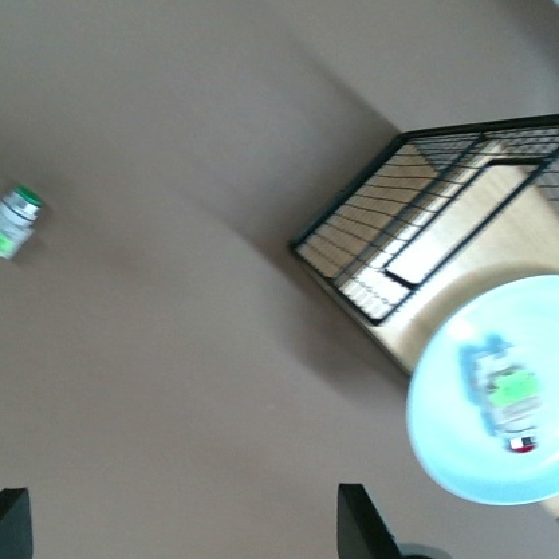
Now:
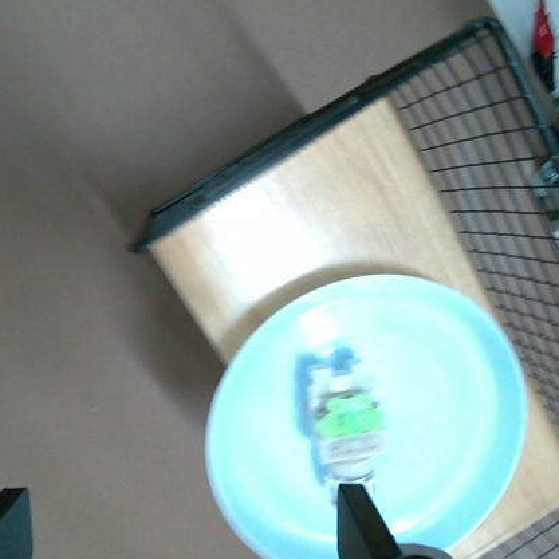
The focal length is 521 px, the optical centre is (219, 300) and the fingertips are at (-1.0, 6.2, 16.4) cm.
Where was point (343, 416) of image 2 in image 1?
[509, 388]
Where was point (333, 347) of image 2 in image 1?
[485, 336]
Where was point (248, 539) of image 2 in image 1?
[446, 485]
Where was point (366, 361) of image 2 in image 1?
[518, 344]
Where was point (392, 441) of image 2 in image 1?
[547, 399]
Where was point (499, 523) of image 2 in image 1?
out of view
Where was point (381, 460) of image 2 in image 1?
[540, 413]
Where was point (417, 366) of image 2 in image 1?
[554, 336]
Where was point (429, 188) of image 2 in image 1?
[541, 200]
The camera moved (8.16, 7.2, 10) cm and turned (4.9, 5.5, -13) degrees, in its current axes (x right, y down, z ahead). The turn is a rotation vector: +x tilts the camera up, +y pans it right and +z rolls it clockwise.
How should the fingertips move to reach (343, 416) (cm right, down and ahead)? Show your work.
In image 1: (509, 388)
Lens distortion: small
Without the rotation = (509, 388) rotated by (-4.9, -5.5, 13) degrees = (422, 486)
Shift in x = 422 - 343 = 79 px
Pixels from centre = 422 - 219 = 203 px
Depth = (focal length · move right - pixels from centre · move ahead) / shift = (521 · 8.16 - 203 · 10) / 79 = (4251.36 - 2030) / 79 = 2221.36 / 79 = 28.1 cm
Right of the camera = (x - centre x) · depth / focal length = (343 - 219) · 28.1 / 521 = 6.7 cm
Down from the camera = (y - centre y) · depth / focal length = (416 - 300) · 28.1 / 521 = 6.3 cm
From the fingertips = (right, down, depth) - fingertips = (6.7, 6.3, 28.1) - (-1.0, 6.2, 16.4) = (7.7, 0.1, 11.7) cm
Would the fingertips close on that exact spot? no
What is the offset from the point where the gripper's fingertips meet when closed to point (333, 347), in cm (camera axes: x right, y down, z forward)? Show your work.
In image 1: (485, 336)
Lens distortion: small
Without the rotation = (485, 336) rotated by (-4.9, -5.5, 13) degrees = (409, 430)
Shift in y = 430 - 347 = 83 px
Pixels from centre = 430 - 300 = 130 px
Depth = (focal length · move down - pixels from centre · move ahead) / shift = (521 · 7.2 - 130 · 10) / 83 = (3751.2 - 1300) / 83 = 2451.2 / 83 = 29.5 cm
Right of the camera = (x - centre x) · depth / focal length = (333 - 219) · 29.5 / 521 = 6.5 cm
Down from the camera = (y - centre y) · depth / focal length = (347 - 300) · 29.5 / 521 = 2.7 cm
From the fingertips = (right, down, depth) - fingertips = (6.5, 2.7, 29.5) - (-1.0, 6.2, 16.4) = (7.5, -3.5, 13.1) cm
Would the fingertips close on that exact spot? no
